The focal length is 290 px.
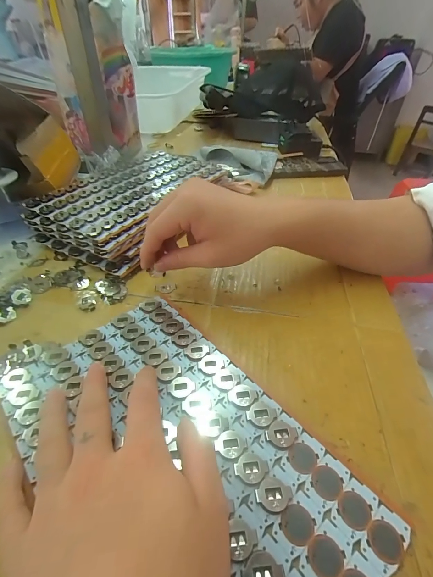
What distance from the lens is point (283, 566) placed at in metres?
0.148

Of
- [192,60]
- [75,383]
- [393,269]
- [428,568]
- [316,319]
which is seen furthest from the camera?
[192,60]

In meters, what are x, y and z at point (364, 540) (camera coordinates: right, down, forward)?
(0.080, 0.137, 0.156)

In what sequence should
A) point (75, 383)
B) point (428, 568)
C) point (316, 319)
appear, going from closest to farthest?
point (428, 568), point (75, 383), point (316, 319)

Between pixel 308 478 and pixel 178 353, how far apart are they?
12.8cm

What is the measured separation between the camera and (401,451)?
193 mm

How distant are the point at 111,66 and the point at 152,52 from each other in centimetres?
65.9

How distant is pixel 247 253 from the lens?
10.04 inches

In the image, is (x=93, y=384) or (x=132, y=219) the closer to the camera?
(x=93, y=384)

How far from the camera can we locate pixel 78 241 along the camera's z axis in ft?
1.053

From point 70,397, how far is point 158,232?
14.6cm

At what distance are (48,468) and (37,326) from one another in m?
0.147

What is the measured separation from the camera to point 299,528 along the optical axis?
15.9cm

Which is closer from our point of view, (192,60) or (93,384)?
(93,384)

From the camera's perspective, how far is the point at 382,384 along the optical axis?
231mm

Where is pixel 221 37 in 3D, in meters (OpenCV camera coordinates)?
(0.036, -1.866, 2.135)

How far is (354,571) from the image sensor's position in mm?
147

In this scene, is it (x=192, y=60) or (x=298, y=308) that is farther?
(x=192, y=60)

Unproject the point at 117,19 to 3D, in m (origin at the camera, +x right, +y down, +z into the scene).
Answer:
(-0.143, -0.388, 0.413)

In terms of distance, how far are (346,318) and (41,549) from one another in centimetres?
26.9

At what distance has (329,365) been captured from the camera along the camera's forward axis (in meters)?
0.240

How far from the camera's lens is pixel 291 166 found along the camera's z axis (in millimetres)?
539

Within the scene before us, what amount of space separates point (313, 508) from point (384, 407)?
9.5 centimetres
